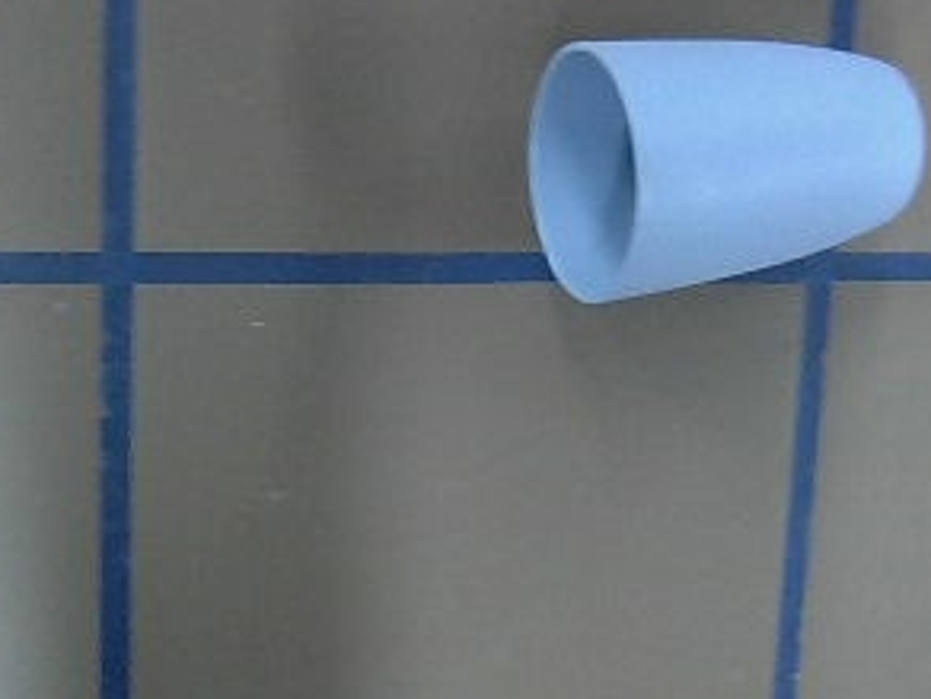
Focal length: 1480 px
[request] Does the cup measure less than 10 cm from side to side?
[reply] Yes
